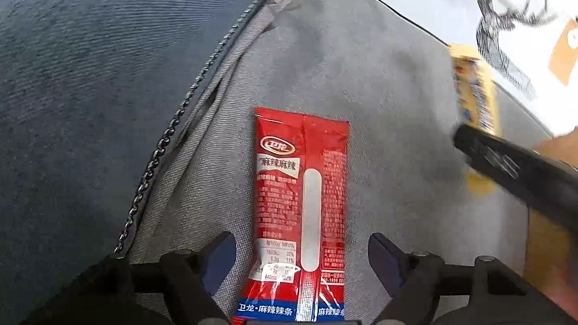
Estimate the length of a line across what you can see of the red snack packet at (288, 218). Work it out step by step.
Physical size ≈ 5.5 cm
Opposite edges: (253, 215), (344, 224)
Size in pixels = √((344 − 253)² + (224 − 215)²) = 91 px
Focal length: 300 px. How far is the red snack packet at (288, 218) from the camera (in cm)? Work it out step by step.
Depth = focal length × physical size ÷ size in pixels = 300 × 5.5 ÷ 91 = 18.1 cm
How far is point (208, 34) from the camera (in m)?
0.136
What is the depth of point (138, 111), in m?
0.095
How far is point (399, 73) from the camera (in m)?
0.246
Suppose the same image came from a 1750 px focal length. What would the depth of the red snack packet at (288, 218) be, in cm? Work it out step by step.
Depth = focal length × physical size ÷ size in pixels = 1750 × 5.5 ÷ 91 = 105.8 cm
